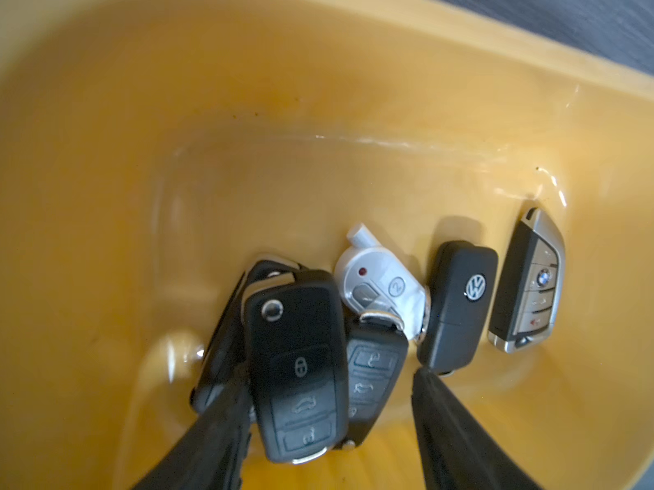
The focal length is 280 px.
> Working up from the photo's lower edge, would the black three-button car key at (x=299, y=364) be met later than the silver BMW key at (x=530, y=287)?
no
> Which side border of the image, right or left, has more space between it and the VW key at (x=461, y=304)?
left
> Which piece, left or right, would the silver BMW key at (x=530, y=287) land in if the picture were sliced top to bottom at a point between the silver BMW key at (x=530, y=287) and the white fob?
right
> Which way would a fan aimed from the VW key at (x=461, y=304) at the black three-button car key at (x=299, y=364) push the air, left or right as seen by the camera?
left
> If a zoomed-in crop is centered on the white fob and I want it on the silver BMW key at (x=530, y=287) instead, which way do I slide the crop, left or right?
right
